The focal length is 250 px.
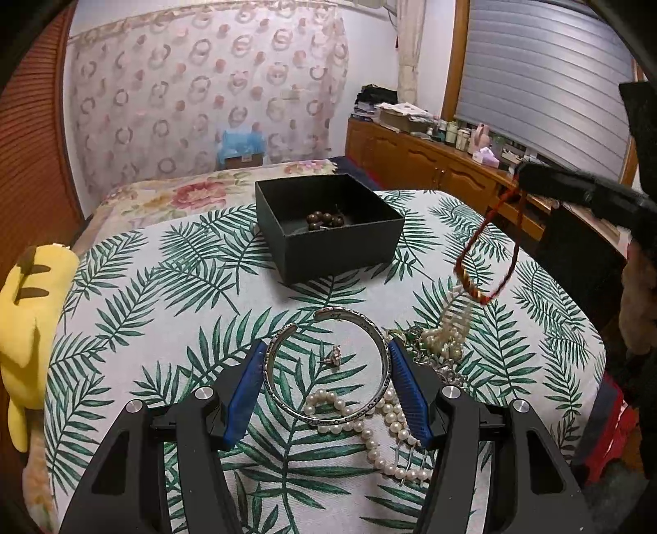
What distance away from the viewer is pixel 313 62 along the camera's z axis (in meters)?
1.489

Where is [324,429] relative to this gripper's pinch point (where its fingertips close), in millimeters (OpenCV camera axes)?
(-2, 61, 11)

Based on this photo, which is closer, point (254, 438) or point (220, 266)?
point (254, 438)

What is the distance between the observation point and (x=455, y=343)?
196 millimetres

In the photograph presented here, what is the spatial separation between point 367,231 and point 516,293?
0.740ft

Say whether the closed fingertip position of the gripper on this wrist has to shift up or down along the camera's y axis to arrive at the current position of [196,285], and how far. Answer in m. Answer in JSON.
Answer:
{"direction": "up", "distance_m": 0.029}

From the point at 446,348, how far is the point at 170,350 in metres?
0.228

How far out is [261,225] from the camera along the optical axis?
0.285m

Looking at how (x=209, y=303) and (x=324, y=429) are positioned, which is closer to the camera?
(x=324, y=429)

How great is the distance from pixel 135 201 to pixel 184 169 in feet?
3.121

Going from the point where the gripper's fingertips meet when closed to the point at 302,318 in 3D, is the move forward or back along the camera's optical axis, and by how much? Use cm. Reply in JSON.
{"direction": "forward", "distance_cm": 7.9}

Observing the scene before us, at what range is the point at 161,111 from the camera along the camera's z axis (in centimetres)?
125.1

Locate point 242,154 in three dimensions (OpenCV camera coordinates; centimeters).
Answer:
(-66.1, -95.8, 169.0)

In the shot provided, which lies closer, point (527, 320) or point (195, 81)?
point (527, 320)

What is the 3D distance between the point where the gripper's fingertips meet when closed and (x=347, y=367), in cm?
6.2

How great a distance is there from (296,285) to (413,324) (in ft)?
0.376

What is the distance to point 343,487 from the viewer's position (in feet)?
0.378

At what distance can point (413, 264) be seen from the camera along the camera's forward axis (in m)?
0.283

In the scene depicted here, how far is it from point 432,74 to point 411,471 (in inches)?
93.77

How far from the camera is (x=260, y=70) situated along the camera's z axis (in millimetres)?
1406

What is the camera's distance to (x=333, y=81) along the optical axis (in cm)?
165.8

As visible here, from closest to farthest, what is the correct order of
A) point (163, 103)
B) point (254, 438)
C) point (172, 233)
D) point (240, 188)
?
point (254, 438) → point (172, 233) → point (240, 188) → point (163, 103)

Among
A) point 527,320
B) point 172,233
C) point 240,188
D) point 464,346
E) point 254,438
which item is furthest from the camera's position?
point 240,188

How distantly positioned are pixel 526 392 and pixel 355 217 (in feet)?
0.945

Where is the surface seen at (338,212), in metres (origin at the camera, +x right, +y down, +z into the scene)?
(0.015, -0.093, 0.343)

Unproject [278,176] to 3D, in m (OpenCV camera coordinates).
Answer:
(-0.256, -0.530, 1.203)

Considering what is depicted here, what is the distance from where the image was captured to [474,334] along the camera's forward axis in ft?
0.701
